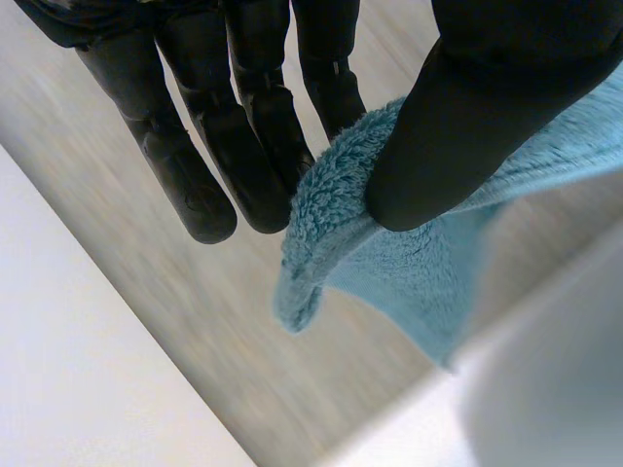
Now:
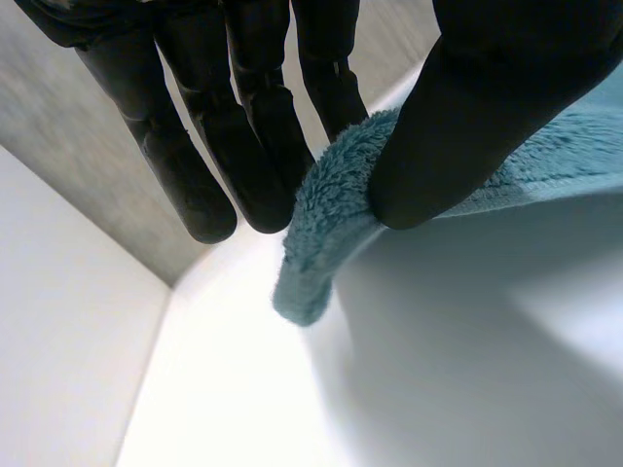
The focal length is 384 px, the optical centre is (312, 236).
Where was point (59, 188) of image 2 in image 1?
[195, 381]
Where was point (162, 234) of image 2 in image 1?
[284, 437]
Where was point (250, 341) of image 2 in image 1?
out of view
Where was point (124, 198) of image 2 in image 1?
[252, 396]
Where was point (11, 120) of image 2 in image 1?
[168, 316]
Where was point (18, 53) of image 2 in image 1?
[187, 261]
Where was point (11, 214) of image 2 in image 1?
[156, 428]
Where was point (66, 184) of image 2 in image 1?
[202, 377]
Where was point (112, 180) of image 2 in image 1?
[244, 376]
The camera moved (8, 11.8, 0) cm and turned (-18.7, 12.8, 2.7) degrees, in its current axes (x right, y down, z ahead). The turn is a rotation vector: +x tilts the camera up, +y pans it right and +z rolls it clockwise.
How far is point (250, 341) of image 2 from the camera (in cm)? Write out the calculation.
Match in image 1: out of view, so can't triangulate
Depth ≈ 33.5 cm
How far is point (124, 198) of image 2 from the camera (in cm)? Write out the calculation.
Match in image 1: (252, 396)
Lens distortion: small
Corrected for the turn = (252, 396) rotated by (18.7, -12.8, -2.7) degrees = (172, 271)
Disparity in y = 271 − 198 = 73 px
Pixels from centre = 271 − 236 = 35 px
Depth = (focal length × move down − pixels from centre × move ahead) ÷ disparity = (384 × 11.8 − 35 × 0) ÷ 73 = (4531.2 − 0) ÷ 73 = 4531.2 ÷ 73 = 62.1 cm
